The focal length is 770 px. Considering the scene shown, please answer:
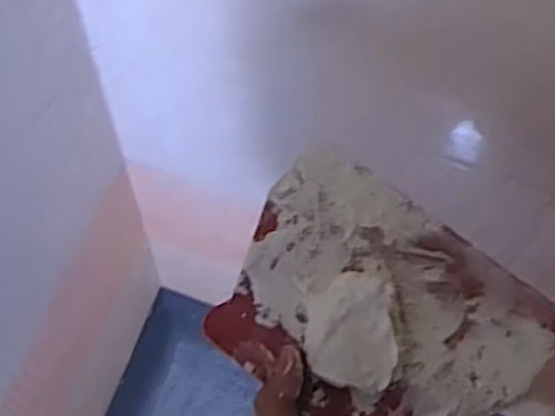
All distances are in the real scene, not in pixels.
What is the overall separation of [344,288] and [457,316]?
0.064 meters

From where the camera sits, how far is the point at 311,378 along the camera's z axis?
0.415 metres

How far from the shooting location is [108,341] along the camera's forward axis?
3.975 feet

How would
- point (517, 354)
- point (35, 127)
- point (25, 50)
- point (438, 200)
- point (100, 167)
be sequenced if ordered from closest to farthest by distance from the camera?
point (517, 354) < point (25, 50) < point (35, 127) < point (438, 200) < point (100, 167)

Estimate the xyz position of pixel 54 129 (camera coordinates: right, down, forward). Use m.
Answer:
(-0.212, -0.075, 0.730)

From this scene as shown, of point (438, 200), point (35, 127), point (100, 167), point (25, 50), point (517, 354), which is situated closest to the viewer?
point (517, 354)

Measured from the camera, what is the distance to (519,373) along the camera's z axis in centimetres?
41.6

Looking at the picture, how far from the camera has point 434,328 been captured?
0.421m

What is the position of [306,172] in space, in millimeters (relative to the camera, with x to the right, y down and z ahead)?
(17, -21, 453)

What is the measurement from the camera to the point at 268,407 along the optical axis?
0.397 metres

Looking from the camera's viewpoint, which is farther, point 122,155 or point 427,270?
point 122,155

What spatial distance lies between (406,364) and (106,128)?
0.535 m

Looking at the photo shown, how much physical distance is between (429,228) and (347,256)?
0.050 meters

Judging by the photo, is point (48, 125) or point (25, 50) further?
point (48, 125)

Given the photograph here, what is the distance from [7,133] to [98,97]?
159 millimetres

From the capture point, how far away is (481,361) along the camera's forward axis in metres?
0.417

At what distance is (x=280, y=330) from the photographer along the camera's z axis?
0.425 metres

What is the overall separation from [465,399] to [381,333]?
57 millimetres

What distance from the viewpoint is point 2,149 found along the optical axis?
656mm

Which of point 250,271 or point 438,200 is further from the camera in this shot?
point 438,200

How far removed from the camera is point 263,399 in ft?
1.310

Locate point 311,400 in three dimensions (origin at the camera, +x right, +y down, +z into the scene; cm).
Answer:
(1.8, 10.2, 41.4)
